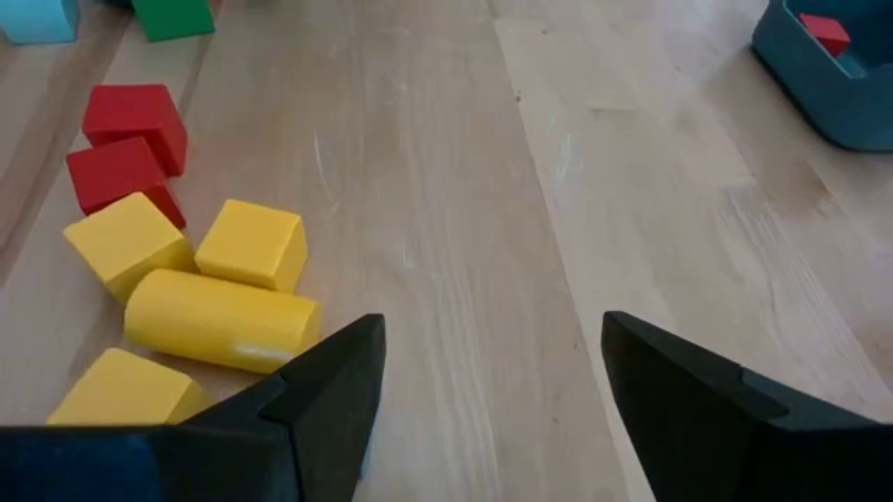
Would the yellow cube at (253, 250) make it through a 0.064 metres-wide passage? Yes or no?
Yes
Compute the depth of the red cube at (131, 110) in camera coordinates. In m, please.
0.197 metres
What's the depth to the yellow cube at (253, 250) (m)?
0.168 metres
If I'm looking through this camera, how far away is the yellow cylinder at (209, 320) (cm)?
15.5 centimetres
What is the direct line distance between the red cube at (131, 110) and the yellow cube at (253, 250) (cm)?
9.4 centimetres
